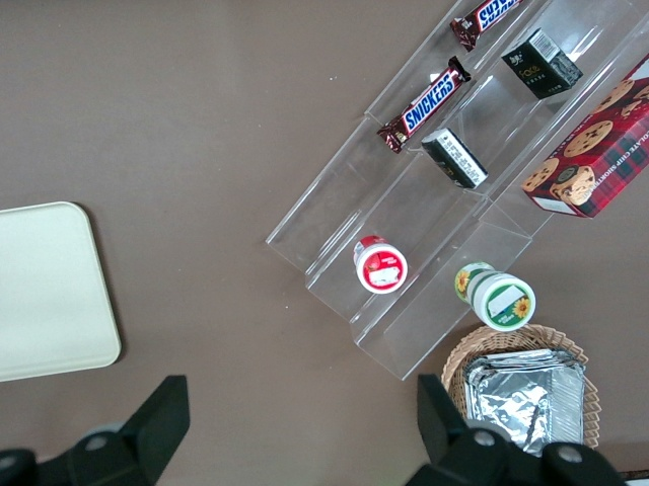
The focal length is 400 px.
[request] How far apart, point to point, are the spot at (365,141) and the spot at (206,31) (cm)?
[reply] 26.4 cm
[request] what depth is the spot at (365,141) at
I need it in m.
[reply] 0.583 m
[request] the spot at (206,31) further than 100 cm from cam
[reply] no
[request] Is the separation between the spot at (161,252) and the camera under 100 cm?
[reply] yes
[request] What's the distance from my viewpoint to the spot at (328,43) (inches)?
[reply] 22.1 in
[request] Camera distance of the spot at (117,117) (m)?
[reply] 0.572 m
